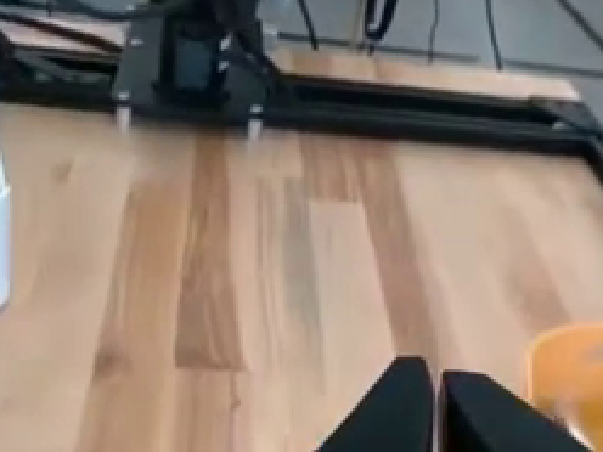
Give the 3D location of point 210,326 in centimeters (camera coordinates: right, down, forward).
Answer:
(-5.4, 6.1, 47.9)

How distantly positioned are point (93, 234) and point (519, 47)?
10.127 feet

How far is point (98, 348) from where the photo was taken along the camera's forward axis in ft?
1.49

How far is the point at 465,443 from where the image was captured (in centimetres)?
8.4

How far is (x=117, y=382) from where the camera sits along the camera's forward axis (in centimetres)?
43.4

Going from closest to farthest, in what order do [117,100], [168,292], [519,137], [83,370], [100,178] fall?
[83,370] → [168,292] → [100,178] → [117,100] → [519,137]

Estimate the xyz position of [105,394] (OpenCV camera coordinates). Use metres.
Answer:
(-0.104, 0.090, 0.426)

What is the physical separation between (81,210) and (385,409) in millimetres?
498

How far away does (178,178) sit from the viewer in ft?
2.00

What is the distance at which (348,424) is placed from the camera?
0.268 feet

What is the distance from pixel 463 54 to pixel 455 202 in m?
2.66

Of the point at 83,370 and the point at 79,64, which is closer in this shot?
the point at 83,370

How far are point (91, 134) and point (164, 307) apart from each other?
0.21 m

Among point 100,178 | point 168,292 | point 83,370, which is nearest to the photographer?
point 83,370

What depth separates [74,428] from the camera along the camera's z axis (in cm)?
40.4

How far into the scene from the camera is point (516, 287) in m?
0.55

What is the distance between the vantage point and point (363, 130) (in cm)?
70.0

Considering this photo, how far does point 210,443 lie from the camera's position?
407 millimetres

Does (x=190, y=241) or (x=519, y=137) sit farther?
(x=519, y=137)

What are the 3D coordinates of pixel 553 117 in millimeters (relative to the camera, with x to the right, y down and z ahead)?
(243, -104, 750)

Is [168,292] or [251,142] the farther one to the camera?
[251,142]

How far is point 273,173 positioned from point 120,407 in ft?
0.86

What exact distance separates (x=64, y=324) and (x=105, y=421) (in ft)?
0.26
